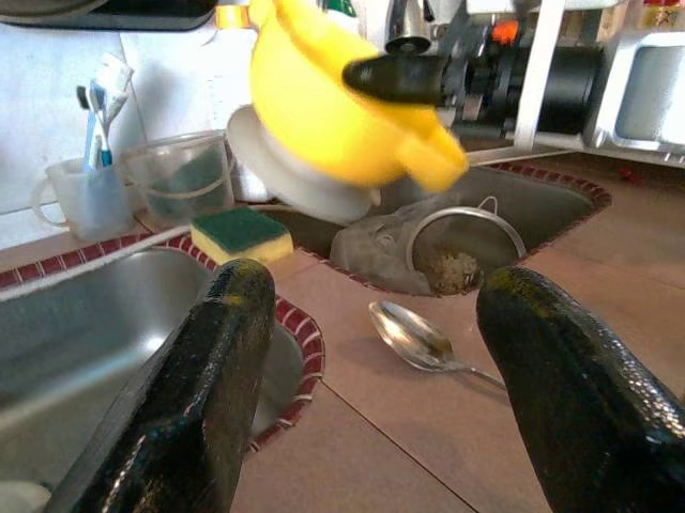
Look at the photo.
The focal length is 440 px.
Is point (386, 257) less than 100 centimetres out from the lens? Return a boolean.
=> true
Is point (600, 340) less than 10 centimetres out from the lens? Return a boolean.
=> true
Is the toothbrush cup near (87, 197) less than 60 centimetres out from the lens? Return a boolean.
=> true
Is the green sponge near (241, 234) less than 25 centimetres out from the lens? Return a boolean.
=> false
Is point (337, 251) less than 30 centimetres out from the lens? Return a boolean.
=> false
